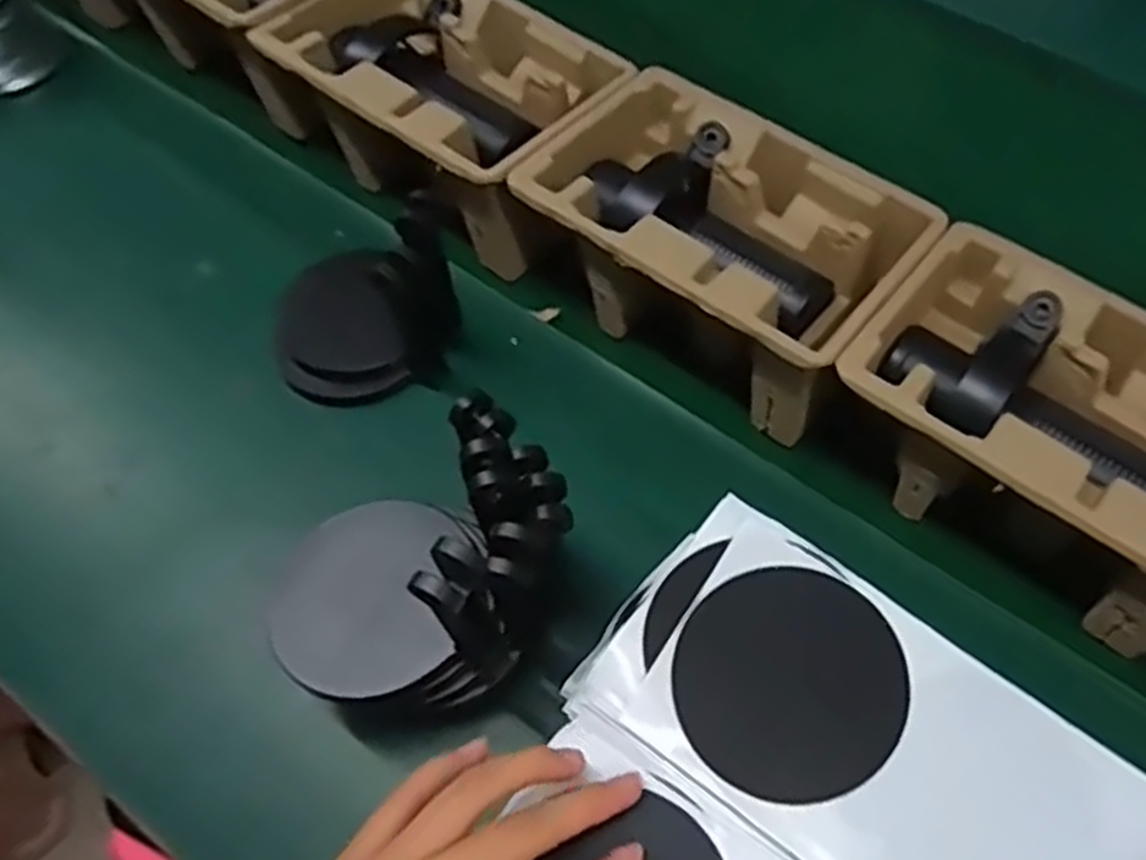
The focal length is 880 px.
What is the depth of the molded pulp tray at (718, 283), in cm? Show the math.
Edges: (513, 170), (834, 376)
True span ≈ 24.1 cm
Span in the image = √((834 - 513)² + (376 - 170)²) = 381 px
Distance from the camera = focal length × true span / span in the image = 880 × 24.1 / 381 = 55.7 cm
